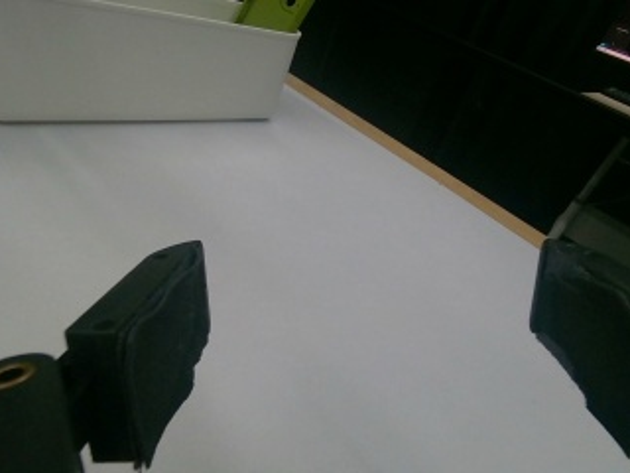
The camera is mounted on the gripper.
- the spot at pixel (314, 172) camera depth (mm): 404
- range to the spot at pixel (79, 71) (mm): 321
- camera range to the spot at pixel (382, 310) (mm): 274
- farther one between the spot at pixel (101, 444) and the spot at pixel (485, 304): spot at pixel (485, 304)
